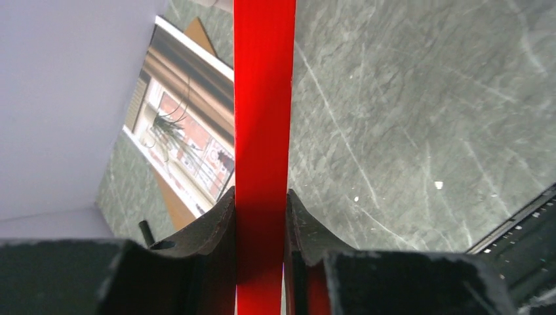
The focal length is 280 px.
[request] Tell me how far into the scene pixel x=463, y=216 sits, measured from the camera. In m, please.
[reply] About 0.331 metres.
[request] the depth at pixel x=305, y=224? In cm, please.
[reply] About 9.4 centimetres.
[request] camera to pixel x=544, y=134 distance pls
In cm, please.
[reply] About 28.8 centimetres.
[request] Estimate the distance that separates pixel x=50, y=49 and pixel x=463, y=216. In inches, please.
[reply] About 28.9 inches.
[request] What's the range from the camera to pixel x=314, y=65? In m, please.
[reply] About 0.428 metres.
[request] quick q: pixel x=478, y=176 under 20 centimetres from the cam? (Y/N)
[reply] N.
